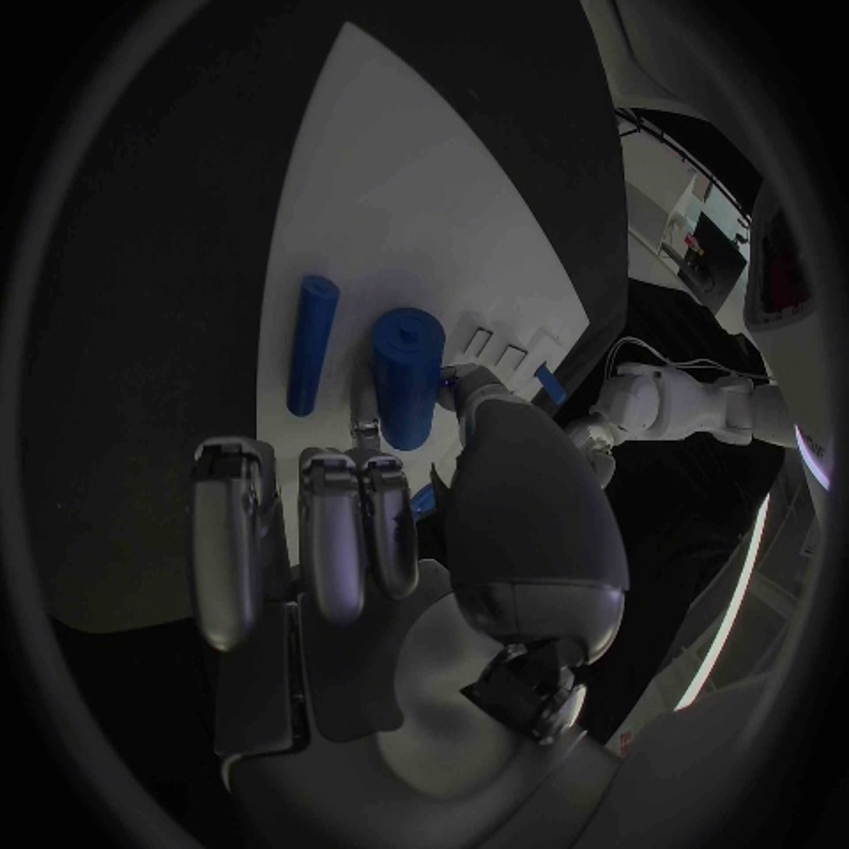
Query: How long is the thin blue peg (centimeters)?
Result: 4.9 centimeters
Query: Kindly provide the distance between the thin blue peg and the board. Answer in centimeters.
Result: 5.8 centimeters
